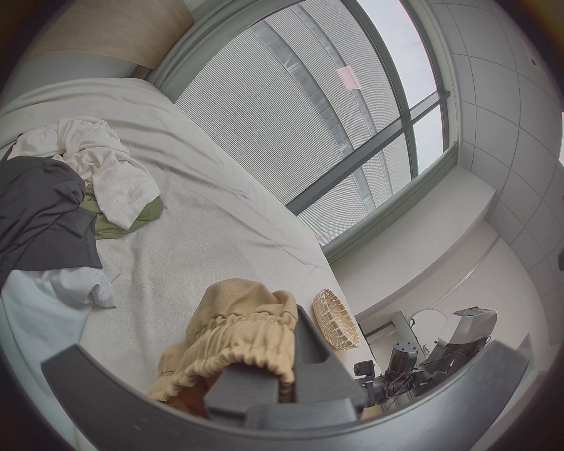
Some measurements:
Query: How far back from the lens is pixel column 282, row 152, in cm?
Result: Around 119.5cm.
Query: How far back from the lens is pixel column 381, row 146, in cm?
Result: Around 120.7cm.
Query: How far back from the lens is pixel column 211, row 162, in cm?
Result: Around 64.4cm.
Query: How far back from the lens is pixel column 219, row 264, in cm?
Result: Around 33.8cm.
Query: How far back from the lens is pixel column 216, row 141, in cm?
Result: Around 99.3cm.
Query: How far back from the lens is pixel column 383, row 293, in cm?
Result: Around 153.4cm.
